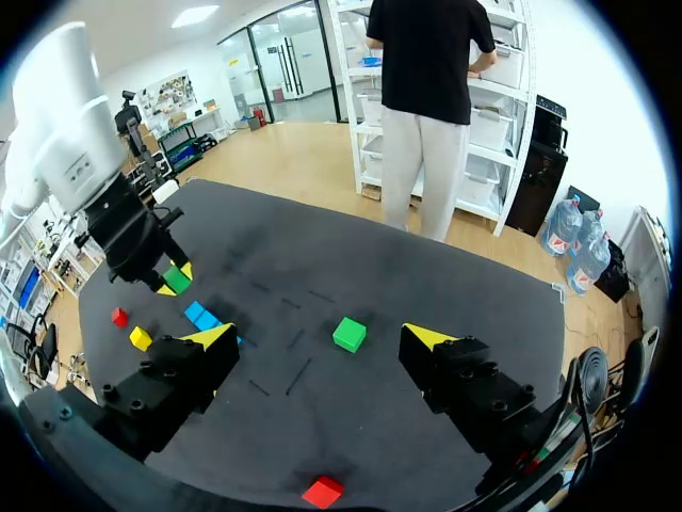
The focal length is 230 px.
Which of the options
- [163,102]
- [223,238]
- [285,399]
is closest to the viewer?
[285,399]

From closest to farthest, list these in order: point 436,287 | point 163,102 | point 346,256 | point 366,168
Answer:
point 436,287 < point 346,256 < point 366,168 < point 163,102

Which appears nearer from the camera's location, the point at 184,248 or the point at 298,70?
the point at 184,248

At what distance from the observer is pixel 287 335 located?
295 millimetres

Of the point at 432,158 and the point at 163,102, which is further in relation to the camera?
the point at 163,102

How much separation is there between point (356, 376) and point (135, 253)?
0.280 m

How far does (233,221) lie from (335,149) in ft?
7.025

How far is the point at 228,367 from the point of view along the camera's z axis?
0.091 metres

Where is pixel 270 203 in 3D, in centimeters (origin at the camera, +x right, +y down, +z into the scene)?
(-13.7, -11.0, 52.7)

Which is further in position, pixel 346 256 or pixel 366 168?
pixel 366 168

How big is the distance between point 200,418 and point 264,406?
0.107m

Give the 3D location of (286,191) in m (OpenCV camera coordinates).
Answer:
(-0.351, -0.493, 1.886)

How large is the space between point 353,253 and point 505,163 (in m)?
1.184

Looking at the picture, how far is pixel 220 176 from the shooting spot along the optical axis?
2367 millimetres

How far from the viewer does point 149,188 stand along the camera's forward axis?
7.702 feet

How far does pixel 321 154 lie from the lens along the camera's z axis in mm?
2311

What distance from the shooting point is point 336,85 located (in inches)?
103.61

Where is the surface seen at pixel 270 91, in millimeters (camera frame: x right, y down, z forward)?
(-992, -2759, 3162)

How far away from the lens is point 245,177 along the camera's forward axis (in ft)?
7.265

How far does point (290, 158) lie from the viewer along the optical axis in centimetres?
235.7

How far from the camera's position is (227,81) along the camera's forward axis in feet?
10.012

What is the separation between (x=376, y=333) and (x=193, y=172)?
334.7cm

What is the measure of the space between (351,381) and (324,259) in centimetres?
20.3
